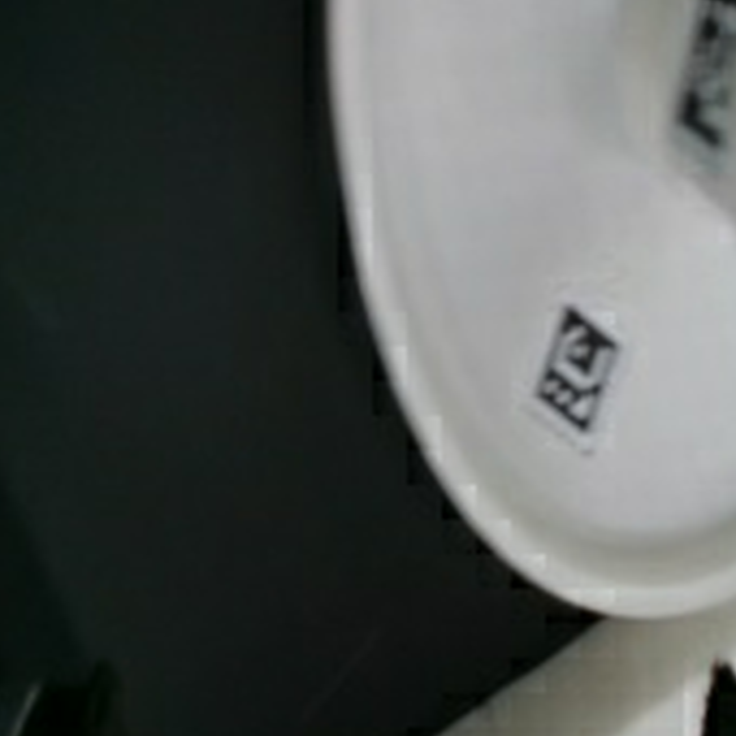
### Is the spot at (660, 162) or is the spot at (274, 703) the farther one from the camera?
the spot at (274, 703)

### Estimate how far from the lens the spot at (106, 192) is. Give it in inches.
8 in

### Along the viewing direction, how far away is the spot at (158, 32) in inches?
7 in

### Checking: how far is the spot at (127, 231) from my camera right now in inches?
8 in

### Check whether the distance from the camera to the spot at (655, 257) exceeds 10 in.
no

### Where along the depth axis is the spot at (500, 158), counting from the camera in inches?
8 in

